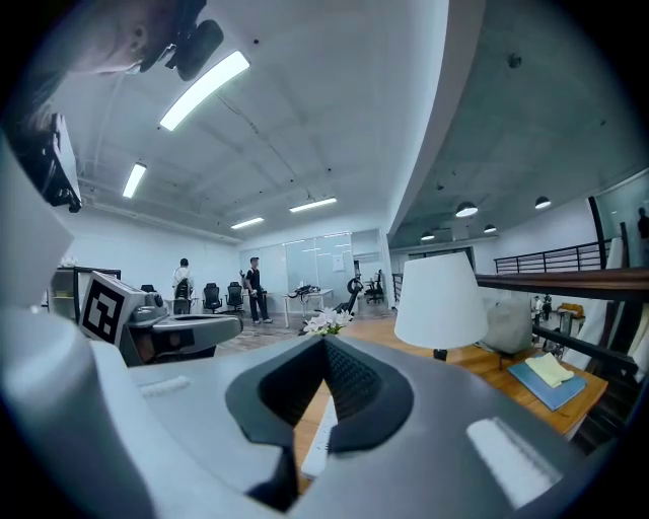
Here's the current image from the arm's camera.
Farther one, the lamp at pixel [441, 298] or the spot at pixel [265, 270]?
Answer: The spot at pixel [265, 270].
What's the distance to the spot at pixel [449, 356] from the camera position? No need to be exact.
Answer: Around 41 cm.
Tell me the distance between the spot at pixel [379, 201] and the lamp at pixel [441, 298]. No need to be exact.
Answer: Around 446 cm.
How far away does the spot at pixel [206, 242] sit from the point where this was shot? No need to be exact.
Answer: Around 435 cm.
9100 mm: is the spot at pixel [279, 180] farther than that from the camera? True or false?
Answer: False.
